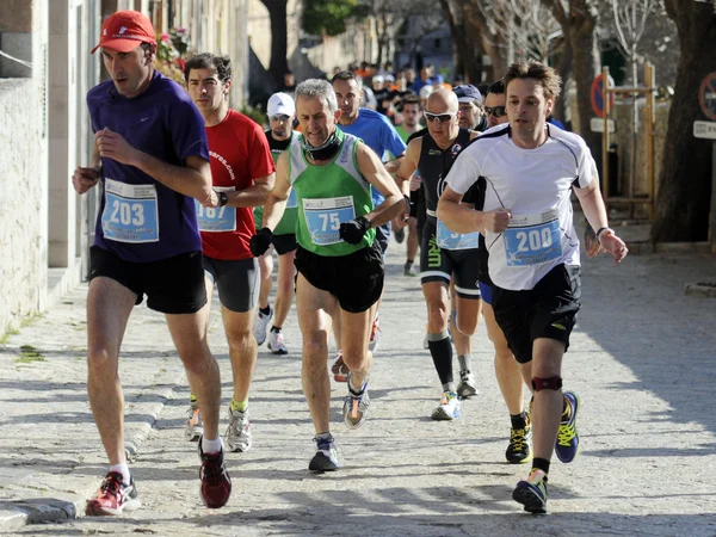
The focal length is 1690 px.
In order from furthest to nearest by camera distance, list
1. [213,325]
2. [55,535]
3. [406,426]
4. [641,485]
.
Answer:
[213,325] → [406,426] → [641,485] → [55,535]

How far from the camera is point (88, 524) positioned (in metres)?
6.82

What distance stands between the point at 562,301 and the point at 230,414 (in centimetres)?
215

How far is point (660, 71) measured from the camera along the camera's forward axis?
50125mm

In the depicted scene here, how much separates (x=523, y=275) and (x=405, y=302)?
8.77 meters

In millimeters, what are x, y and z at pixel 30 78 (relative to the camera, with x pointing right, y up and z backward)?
(-2671, 1552, -13781)

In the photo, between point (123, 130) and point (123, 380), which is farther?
point (123, 380)

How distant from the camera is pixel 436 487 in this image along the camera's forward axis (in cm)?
781

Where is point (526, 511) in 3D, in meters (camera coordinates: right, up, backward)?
(0.72, -1.03, -7.20)

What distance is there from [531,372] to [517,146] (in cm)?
102

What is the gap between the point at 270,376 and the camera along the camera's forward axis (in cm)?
1156

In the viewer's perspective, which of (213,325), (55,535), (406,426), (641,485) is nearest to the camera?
(55,535)

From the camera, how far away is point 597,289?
17.8 meters

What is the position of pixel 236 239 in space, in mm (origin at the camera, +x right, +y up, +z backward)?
(-632, 152, -8812)

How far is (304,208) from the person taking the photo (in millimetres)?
8617

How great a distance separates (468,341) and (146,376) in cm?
215

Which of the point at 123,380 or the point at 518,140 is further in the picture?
the point at 123,380

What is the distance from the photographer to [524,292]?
300 inches

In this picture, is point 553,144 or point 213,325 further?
point 213,325

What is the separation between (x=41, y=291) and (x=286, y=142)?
2.93m

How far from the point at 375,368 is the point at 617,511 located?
4.86 meters

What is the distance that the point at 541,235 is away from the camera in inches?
298

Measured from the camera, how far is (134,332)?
44.3ft
